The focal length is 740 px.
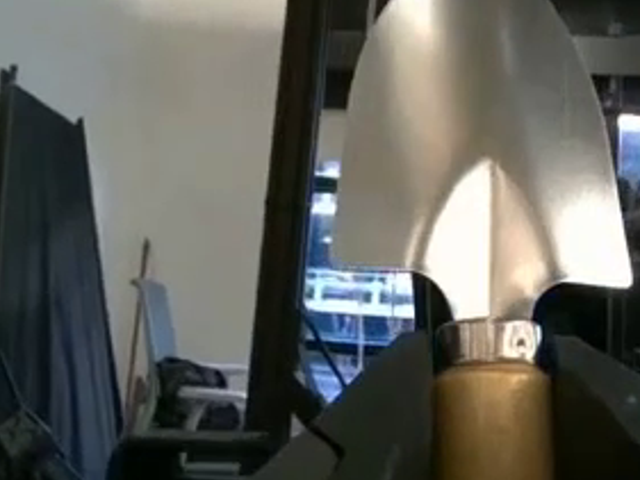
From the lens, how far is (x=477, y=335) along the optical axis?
9.5 centimetres

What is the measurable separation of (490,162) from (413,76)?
0.018 meters

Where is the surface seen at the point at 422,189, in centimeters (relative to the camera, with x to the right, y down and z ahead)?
(1.5, -0.7, 10.4)

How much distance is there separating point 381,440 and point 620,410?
0.026 metres

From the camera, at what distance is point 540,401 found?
9.0 cm

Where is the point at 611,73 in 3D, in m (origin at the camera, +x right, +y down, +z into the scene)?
(1.309, -0.748, 3.146)

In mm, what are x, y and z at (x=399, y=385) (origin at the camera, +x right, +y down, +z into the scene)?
(9, 17, 85)

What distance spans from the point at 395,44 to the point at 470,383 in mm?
51

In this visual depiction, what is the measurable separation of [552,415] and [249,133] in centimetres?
347.2

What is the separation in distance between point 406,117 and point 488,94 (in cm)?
1.2

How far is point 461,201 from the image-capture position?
0.102 meters

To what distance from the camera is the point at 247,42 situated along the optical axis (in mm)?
3536

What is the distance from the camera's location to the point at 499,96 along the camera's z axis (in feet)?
0.342

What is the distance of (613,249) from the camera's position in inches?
4.16

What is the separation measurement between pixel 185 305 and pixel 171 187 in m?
0.557

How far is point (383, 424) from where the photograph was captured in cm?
7.5

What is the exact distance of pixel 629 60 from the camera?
10.241 feet

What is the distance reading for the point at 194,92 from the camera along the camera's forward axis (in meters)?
3.579
